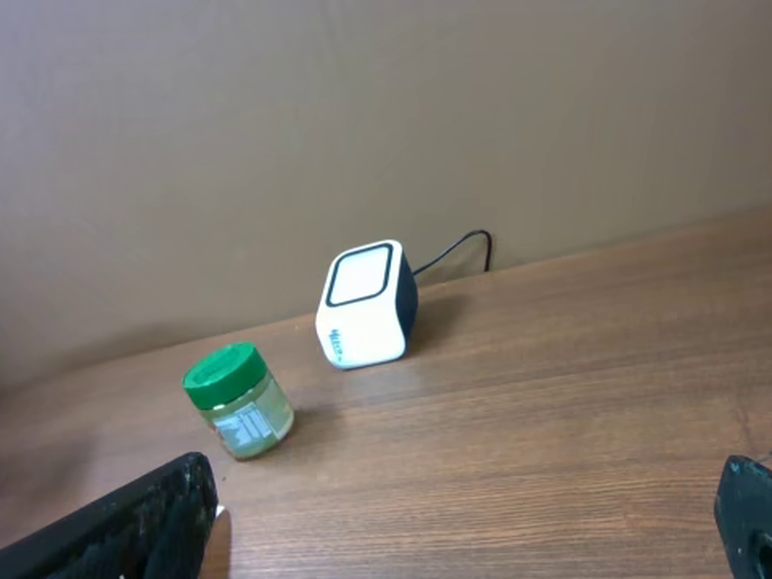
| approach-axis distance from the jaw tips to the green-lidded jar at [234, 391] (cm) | 28.1 |
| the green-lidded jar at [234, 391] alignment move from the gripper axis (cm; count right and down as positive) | [-19.3, 18.4] |
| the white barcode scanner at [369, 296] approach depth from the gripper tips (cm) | 40.0 |
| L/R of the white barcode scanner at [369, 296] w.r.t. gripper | left |
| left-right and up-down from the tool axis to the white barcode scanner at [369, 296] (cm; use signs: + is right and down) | [-10.0, 15.4] |
